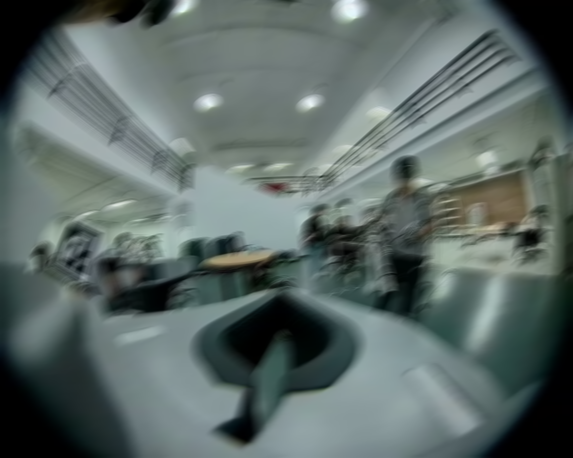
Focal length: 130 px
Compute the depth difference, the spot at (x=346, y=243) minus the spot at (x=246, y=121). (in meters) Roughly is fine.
My estimate is -2.2 meters.
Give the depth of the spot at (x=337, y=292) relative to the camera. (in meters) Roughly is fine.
1.8 meters from the camera.
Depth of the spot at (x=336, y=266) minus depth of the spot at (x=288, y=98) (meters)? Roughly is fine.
Depth difference is -1.0 meters.
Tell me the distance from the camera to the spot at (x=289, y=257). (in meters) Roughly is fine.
I'd estimate 4.0 meters.
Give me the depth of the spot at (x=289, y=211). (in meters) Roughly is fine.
Approximately 4.4 meters.
